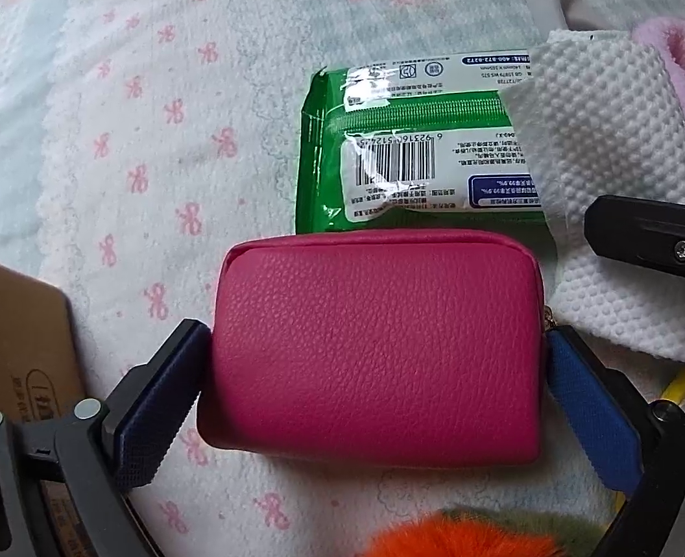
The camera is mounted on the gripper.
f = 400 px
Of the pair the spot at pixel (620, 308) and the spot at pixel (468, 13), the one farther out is the spot at pixel (468, 13).
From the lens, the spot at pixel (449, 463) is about 9.3 cm away.
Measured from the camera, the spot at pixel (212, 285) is 15.0 cm away.
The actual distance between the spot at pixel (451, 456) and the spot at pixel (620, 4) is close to 24.7 cm.
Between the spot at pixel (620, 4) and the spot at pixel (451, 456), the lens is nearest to the spot at pixel (451, 456).
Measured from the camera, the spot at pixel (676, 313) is 8.5 cm away.
